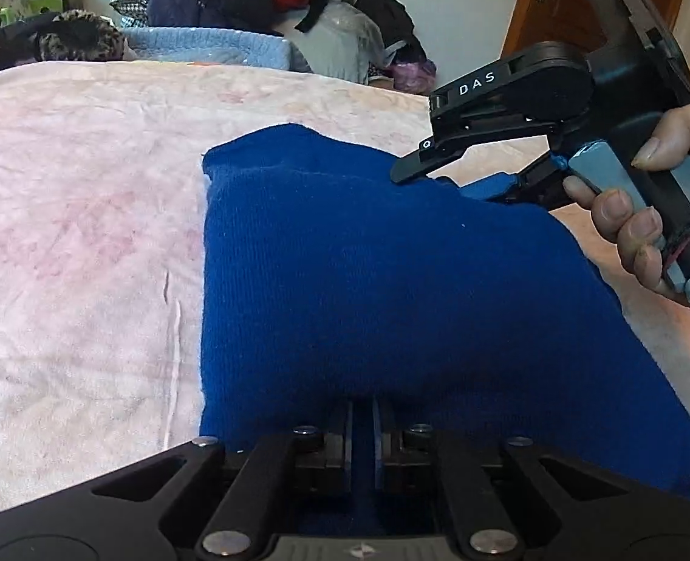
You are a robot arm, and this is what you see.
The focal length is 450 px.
- Depth to point (15,256), please. I need it in cm. Format: JSON
- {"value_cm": 20.2}
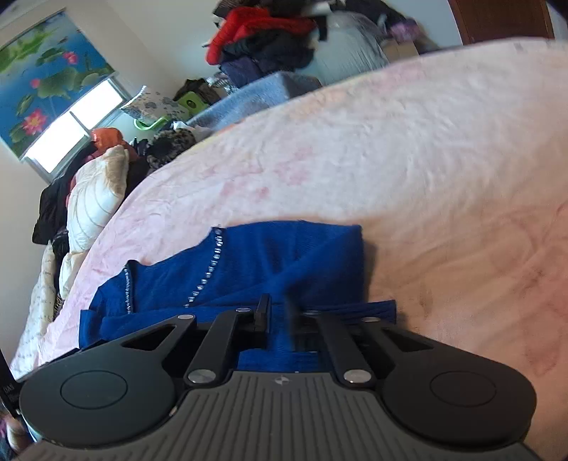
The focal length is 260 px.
- Depth to point (283,94), please. I need it in cm. Format: JSON
- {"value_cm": 59.1}
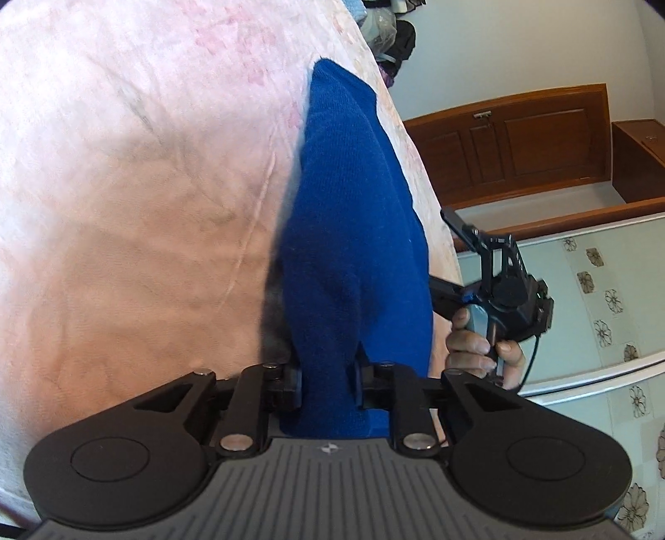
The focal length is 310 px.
- Depth to point (401,407), please. I need it in cm. Format: JSON
- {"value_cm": 7.4}
